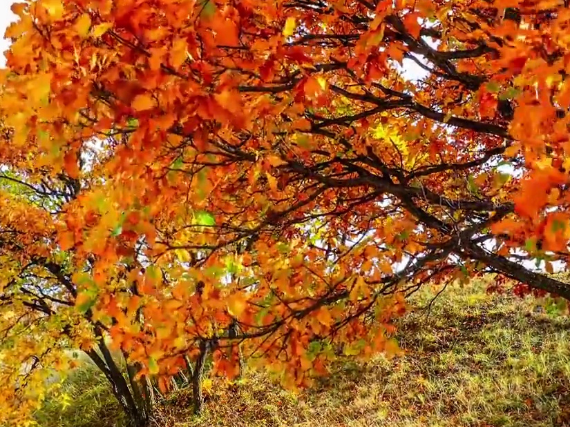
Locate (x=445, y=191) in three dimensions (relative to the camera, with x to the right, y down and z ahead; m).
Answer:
(1.44, -0.20, 4.81)

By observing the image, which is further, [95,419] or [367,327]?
[95,419]

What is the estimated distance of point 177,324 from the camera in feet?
9.94

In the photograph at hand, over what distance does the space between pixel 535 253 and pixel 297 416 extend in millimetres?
7917

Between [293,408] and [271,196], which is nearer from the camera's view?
[271,196]

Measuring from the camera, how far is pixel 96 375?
14.7 metres

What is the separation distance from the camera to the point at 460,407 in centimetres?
930

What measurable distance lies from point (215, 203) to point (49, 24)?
2138 mm

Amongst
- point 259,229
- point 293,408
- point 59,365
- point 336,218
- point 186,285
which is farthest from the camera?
point 293,408

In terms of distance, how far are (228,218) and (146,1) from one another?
96.6 inches

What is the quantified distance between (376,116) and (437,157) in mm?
1264

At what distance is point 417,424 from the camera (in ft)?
29.5

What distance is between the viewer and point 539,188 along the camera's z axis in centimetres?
165

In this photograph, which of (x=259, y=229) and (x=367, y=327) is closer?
(x=259, y=229)

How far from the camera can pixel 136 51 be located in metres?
2.08

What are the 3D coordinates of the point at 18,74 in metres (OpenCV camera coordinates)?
(-1.11, -0.58, 2.28)

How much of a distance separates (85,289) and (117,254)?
19.7 inches

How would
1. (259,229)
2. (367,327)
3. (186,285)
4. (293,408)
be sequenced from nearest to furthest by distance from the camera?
(186,285), (259,229), (367,327), (293,408)

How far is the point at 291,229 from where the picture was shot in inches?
197

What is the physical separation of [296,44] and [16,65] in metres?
1.46

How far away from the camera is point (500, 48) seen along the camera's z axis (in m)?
2.07

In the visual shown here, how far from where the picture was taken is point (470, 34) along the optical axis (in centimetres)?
356

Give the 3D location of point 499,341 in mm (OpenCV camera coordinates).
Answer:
(4619, 2755, 11557)
